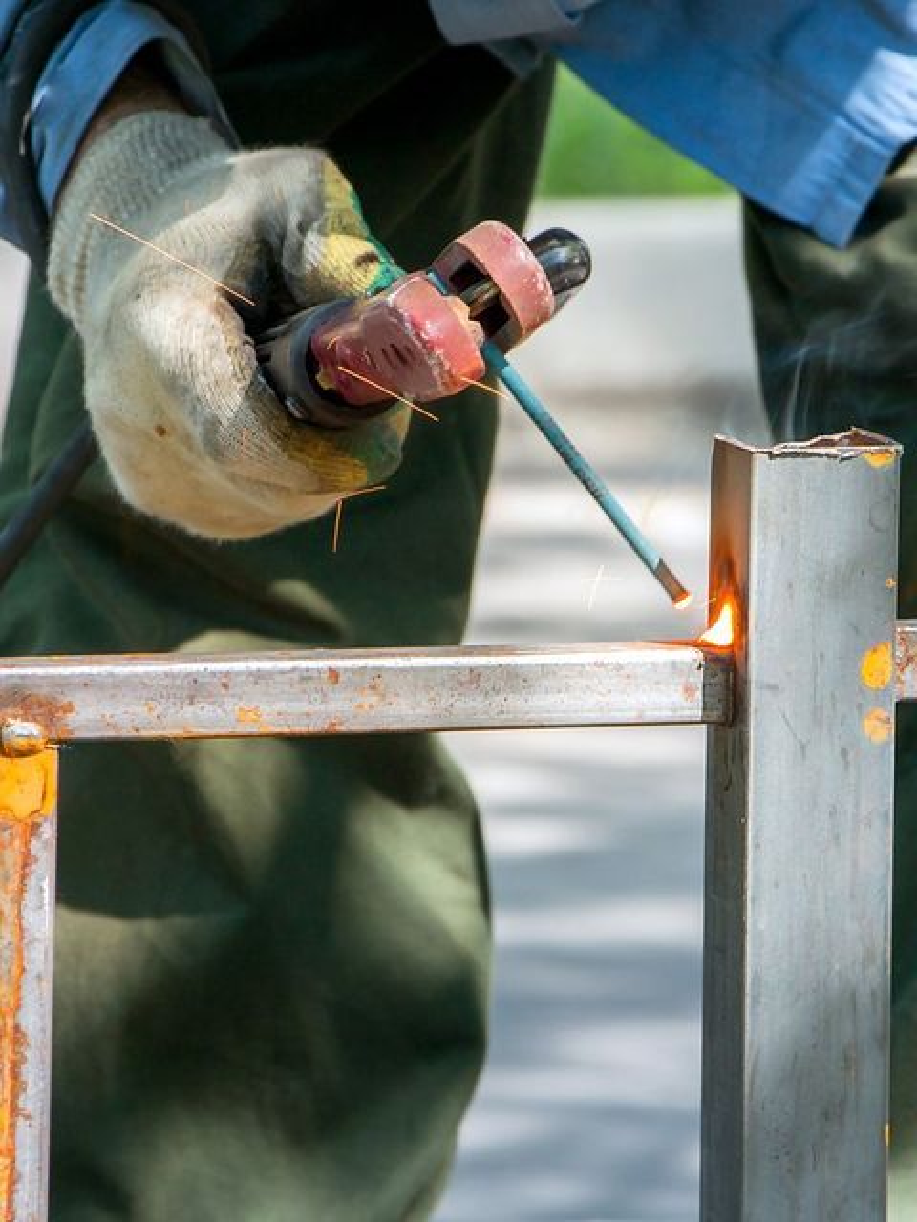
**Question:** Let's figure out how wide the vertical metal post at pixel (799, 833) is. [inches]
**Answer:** 2.0 in, roughly.

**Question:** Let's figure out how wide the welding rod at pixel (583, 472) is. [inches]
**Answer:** 0.2 in, roughly.

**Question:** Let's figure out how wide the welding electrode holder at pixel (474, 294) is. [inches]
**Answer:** 1.4 in, roughly.

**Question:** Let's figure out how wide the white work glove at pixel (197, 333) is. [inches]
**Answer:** 4.2 in, roughly.

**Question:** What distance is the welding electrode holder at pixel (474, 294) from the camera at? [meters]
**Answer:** I'd estimate 1.192 m.

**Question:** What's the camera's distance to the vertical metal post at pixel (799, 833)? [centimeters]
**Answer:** Around 111.8 cm.

